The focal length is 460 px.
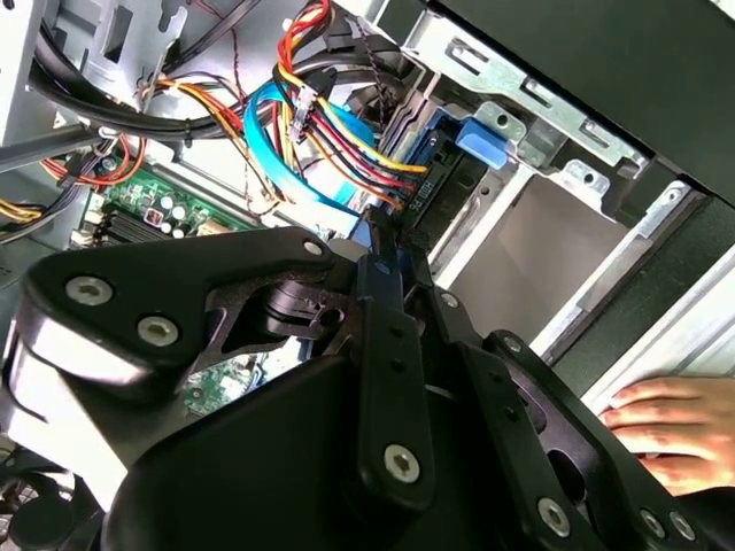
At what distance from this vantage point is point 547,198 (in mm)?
260

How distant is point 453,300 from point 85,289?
9.2 cm

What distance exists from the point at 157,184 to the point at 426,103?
20.6 cm

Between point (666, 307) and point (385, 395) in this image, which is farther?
point (666, 307)

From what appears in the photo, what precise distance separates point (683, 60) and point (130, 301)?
150 mm

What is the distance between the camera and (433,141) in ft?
0.52

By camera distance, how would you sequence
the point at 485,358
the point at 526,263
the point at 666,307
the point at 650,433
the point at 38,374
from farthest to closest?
the point at 650,433 > the point at 526,263 > the point at 666,307 > the point at 485,358 > the point at 38,374

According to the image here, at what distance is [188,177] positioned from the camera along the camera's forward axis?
310 mm

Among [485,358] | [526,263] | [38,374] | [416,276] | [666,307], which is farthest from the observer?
[526,263]

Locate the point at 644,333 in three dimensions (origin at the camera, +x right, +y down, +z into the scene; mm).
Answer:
(99, 21, 159)

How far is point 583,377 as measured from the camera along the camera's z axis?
16.8cm

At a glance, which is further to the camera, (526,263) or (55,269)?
(526,263)

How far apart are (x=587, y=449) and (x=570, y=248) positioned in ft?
0.45

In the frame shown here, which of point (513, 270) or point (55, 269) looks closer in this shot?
point (55, 269)

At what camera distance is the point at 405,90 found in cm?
25.0

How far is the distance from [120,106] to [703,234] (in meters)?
0.26

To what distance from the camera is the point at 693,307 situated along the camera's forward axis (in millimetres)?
352

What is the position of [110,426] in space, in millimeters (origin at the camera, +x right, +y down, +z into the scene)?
(-36, 22, 64)

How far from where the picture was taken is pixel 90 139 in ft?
0.86

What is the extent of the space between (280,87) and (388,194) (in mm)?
52

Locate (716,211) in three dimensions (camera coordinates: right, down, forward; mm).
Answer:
(110, -19, 141)

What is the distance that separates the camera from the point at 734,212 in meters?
0.14

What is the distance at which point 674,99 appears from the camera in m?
0.13
